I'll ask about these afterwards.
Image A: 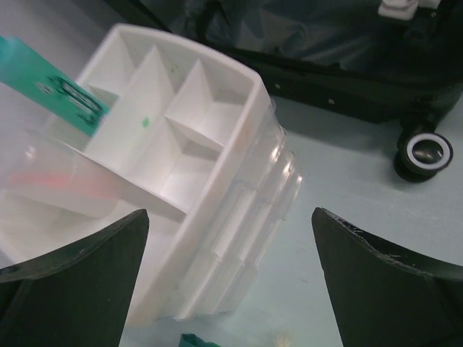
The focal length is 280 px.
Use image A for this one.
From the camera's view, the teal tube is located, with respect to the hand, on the left.
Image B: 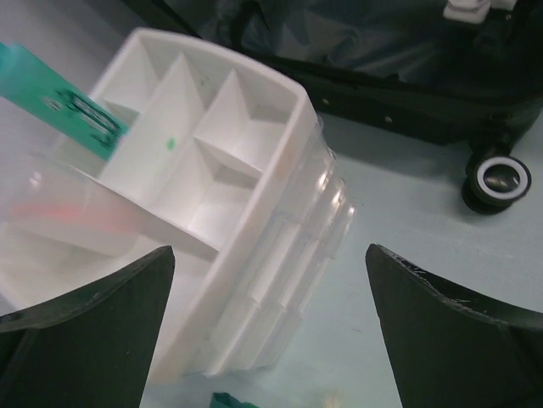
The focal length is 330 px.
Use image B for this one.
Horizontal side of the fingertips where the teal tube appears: left
